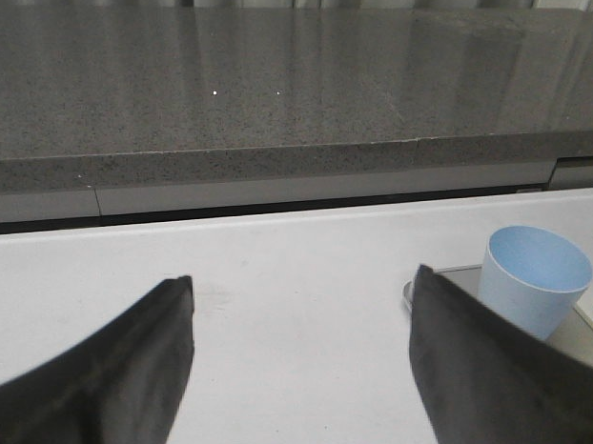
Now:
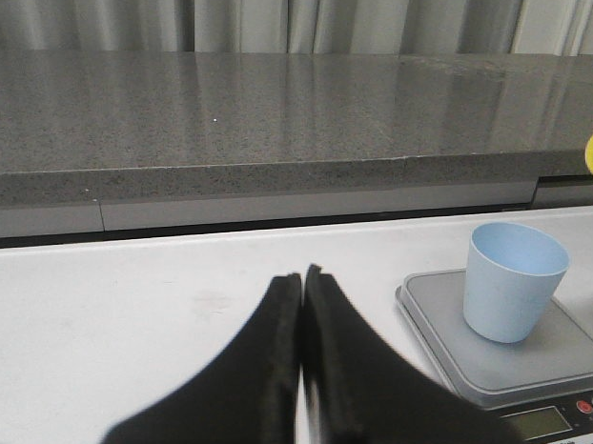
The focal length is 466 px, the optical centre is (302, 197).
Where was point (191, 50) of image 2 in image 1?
[189, 4]
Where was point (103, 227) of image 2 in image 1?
[99, 212]
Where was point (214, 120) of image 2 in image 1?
[214, 93]
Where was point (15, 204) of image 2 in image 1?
[5, 191]
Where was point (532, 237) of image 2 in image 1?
[554, 245]
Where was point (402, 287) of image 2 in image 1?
[411, 283]
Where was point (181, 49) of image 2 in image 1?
[179, 3]
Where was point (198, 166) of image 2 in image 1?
[197, 150]
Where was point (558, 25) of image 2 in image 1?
out of view
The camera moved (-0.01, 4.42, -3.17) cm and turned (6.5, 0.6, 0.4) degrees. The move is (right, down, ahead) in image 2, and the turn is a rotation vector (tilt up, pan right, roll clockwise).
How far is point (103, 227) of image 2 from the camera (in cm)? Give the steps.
In image 1: (99, 212)
Lens distortion: small
Without the rotation = (99, 212) rotated by (-6.5, -0.6, -0.4) degrees = (91, 267)
Shift in y = 267 − 227 = 40 px
Pixels from centre = 267 − 197 = 70 px
Depth = (focal length × move down − pixels from centre × move ahead) / shift = (466 × 4.42 − 70 × (-3.17)) / 40 = (2059.72 − (-221.9)) / 40 = 2281.62 / 40 = 57.0 cm
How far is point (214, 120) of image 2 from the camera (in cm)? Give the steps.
In image 1: (214, 93)
Lens distortion: small
Without the rotation = (214, 93) rotated by (-6.5, -0.6, -0.4) degrees = (210, 148)
Shift in y = 148 − 120 = 28 px
Pixels from centre = 148 − 197 = -49 px
Depth = (focal length × move down − pixels from centre × move ahead) / shift = (466 × 4.42 − (-49) × (-3.17)) / 28 = (2059.72 − 155.33) / 28 = 1904.39 / 28 = 68.0 cm
